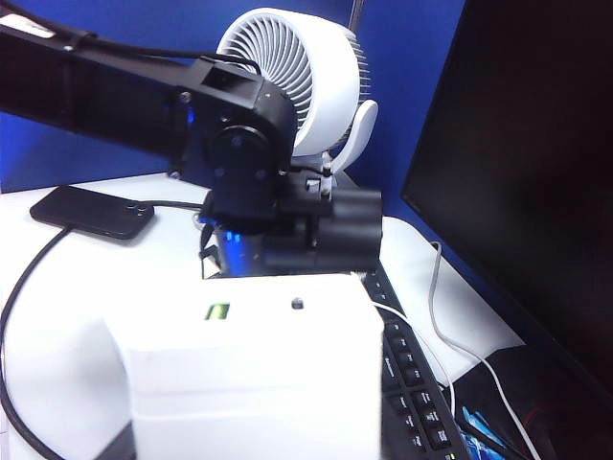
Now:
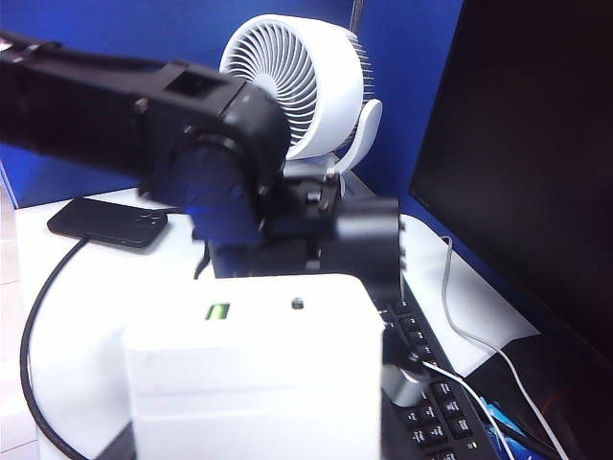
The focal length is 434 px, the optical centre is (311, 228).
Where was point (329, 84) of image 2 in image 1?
[325, 82]
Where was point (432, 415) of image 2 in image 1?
[411, 425]
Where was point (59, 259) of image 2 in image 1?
[41, 247]
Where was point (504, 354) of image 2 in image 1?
[488, 363]
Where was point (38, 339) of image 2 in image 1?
[13, 330]
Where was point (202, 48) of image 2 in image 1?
[198, 39]
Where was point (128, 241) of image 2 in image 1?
[113, 233]
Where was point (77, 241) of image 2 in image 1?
[59, 229]
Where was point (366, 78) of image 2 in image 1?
[362, 78]
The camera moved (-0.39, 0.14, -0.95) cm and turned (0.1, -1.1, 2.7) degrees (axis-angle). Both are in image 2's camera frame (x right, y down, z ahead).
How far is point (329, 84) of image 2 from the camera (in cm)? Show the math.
In image 1: (325, 82)
Lens distortion: small
Without the rotation = (325, 82) rotated by (-0.1, 1.1, -2.7) degrees = (326, 82)
Disparity in x = 326 − 329 = -3 px, too small to triangulate
Depth by eye ≈ 56.6 cm
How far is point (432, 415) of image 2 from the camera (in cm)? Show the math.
In image 1: (411, 425)
Lens distortion: small
Without the rotation = (411, 425) rotated by (-0.1, 1.1, -2.7) degrees = (429, 422)
Disparity in y = 422 − 415 = 7 px, too small to triangulate
Depth by eye ≈ 43.3 cm
